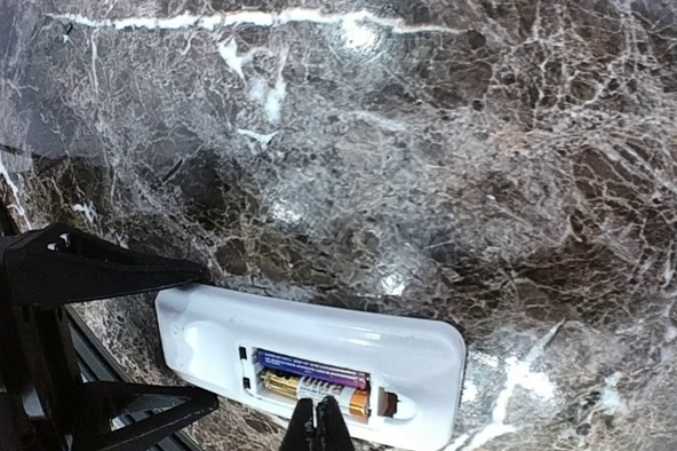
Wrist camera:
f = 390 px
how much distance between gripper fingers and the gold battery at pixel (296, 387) 4.0 cm
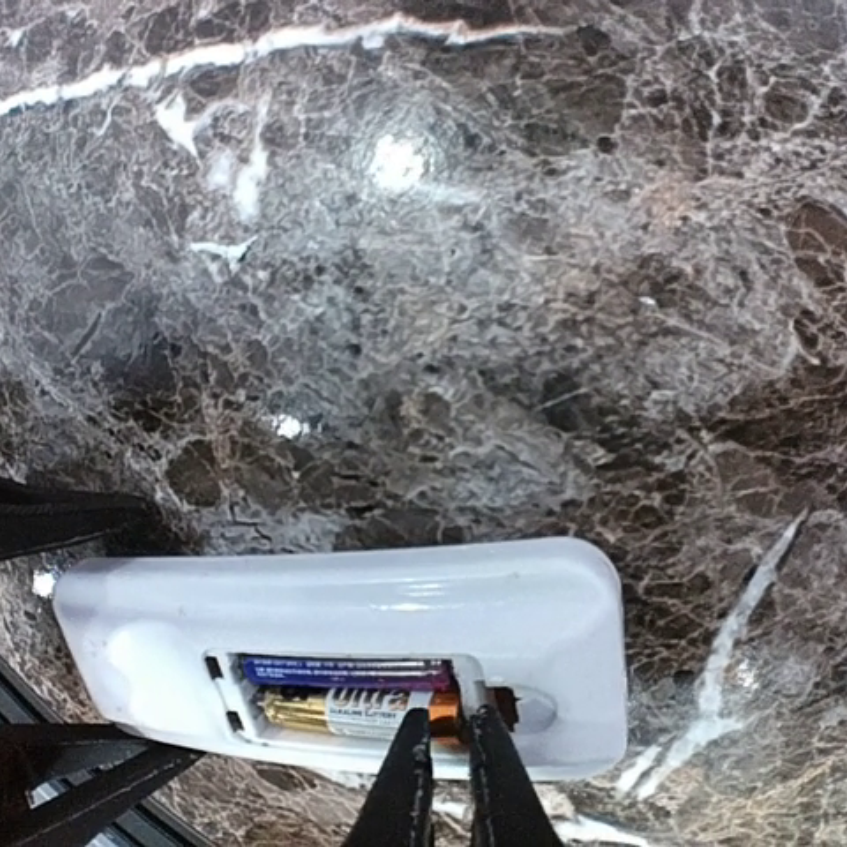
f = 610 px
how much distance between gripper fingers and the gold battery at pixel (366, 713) 1.8 cm
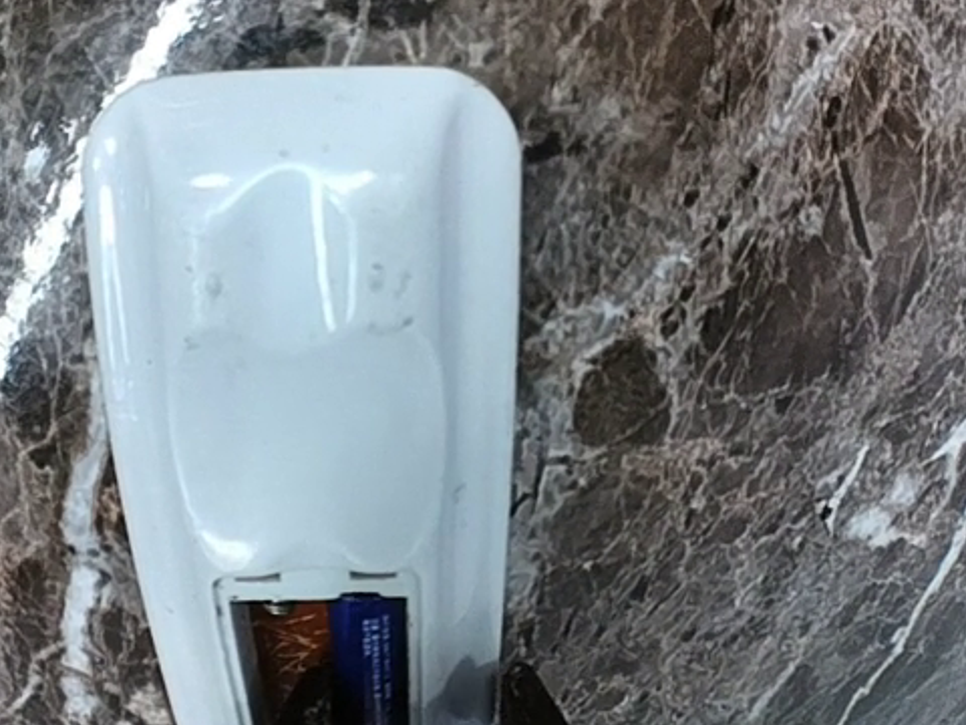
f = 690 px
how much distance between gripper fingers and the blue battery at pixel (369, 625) 2.3 cm
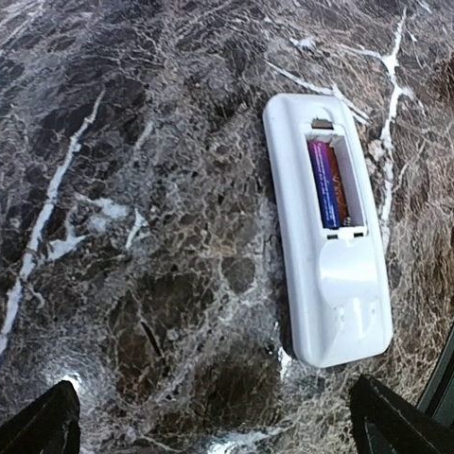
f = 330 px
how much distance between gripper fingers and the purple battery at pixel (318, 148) 11.5 cm
